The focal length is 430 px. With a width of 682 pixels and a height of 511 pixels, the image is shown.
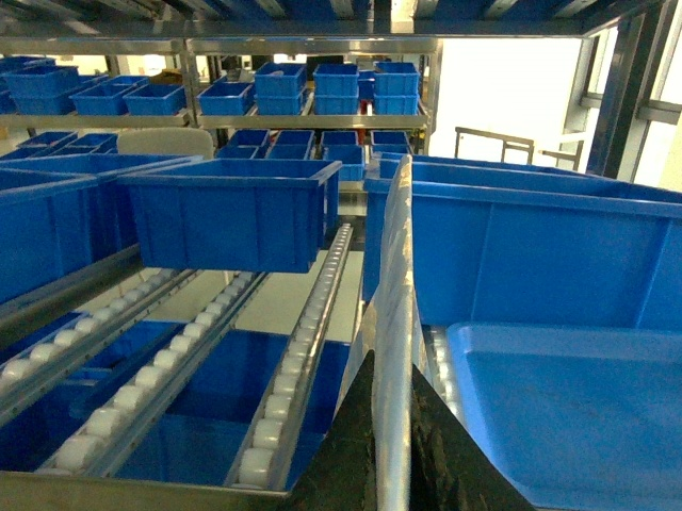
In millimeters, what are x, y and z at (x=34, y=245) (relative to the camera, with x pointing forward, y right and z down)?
(610, -456, -29)

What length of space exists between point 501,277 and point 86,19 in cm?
107.3

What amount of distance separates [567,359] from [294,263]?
17.96 inches

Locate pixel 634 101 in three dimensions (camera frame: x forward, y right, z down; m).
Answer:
(0.842, 0.559, -0.325)

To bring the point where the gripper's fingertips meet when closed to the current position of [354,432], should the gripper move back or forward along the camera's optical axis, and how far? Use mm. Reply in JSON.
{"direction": "back", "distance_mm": 30}

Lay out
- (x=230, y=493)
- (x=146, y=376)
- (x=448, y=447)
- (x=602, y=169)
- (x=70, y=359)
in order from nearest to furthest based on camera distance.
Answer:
1. (x=448, y=447)
2. (x=230, y=493)
3. (x=146, y=376)
4. (x=70, y=359)
5. (x=602, y=169)

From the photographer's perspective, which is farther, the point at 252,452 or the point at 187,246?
the point at 187,246

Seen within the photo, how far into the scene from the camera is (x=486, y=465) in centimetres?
6.7

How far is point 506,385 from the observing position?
42.4cm

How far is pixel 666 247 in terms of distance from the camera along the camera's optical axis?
465mm

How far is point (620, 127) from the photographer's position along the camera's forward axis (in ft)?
2.833

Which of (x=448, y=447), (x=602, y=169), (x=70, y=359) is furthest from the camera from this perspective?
(x=602, y=169)

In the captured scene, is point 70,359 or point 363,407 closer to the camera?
point 363,407

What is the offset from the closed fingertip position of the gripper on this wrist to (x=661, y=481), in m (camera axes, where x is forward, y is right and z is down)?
(0.221, 0.224, 0.140)

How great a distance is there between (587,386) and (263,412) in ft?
1.055

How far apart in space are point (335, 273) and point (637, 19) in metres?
0.738

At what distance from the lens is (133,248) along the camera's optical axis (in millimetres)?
804

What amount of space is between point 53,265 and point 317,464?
73.7cm

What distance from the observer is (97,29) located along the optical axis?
97.5 centimetres

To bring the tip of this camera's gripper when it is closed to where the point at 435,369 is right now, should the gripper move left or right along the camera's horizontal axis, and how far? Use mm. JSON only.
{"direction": "right", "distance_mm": 77}

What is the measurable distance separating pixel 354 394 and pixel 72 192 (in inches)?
29.74

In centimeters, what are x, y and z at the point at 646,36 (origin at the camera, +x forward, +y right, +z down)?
(79.6, 54.9, -42.8)

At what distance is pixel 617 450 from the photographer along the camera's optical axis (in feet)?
1.140

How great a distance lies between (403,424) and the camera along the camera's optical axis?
0.073m

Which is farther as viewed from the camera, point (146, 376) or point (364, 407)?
point (146, 376)

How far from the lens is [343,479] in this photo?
6.3cm

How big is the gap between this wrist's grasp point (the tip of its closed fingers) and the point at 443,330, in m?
0.415
